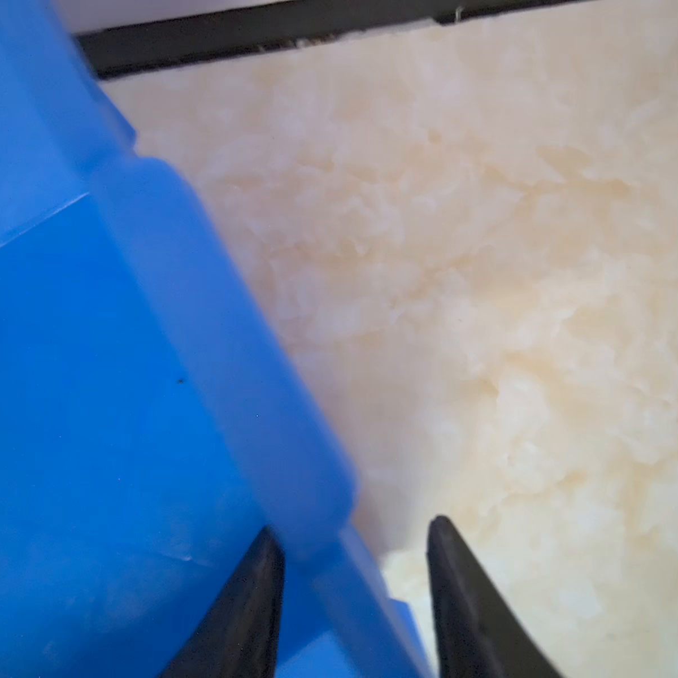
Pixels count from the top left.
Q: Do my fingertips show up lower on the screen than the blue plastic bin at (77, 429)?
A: yes
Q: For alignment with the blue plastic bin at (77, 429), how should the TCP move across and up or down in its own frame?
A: left: 122 mm / down: 28 mm
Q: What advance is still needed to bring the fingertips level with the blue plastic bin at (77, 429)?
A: 71 mm
